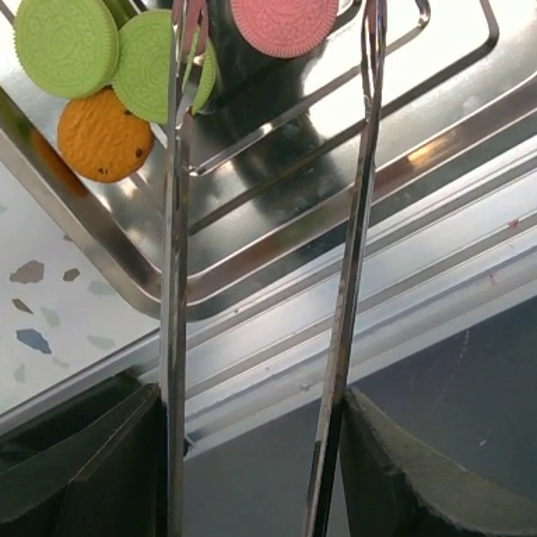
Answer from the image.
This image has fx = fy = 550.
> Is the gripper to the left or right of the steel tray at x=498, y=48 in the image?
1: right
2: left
2
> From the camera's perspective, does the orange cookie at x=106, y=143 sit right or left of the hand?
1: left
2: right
1
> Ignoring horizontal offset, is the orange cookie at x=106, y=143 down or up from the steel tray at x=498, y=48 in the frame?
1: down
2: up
1
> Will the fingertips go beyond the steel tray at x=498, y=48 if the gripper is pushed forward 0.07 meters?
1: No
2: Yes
1
